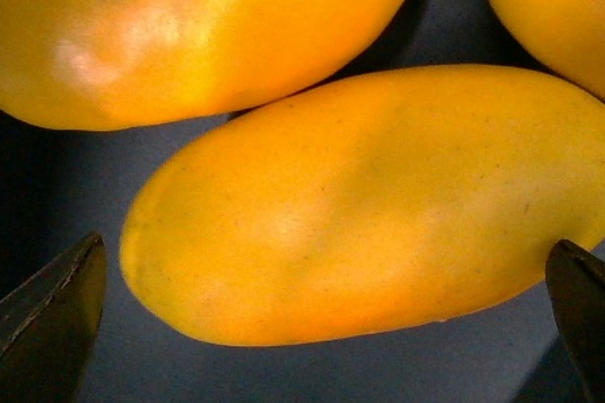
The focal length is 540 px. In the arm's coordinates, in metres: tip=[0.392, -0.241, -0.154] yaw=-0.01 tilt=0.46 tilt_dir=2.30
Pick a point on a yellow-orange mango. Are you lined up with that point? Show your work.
Yellow-orange mango: at (376, 203)
Where the gripper would land: (323, 257)
Error right in the image ≈ 0.009 m
Error up in the image ≈ 0.010 m
Image right, in the arm's axes = (cos(yaw), sin(yaw)) = (cos(-0.01), sin(-0.01)) = (1.000, -0.010)
Image up, in the arm's axes = (-sin(yaw), cos(yaw)) = (0.010, 1.000)
Move = error right · image right + error up · image up = 0.009 · (1.000, -0.010) + 0.010 · (0.010, 1.000) = (0.009, 0.010) m
Goal = tip + move = (0.392, -0.241) + (0.009, 0.010) = (0.401, -0.231) m
Distance to move = √(0.009² + 0.010²) = 0.013 m
Lined up (within 0.02 m)? 0.013 < 0.02, so yes
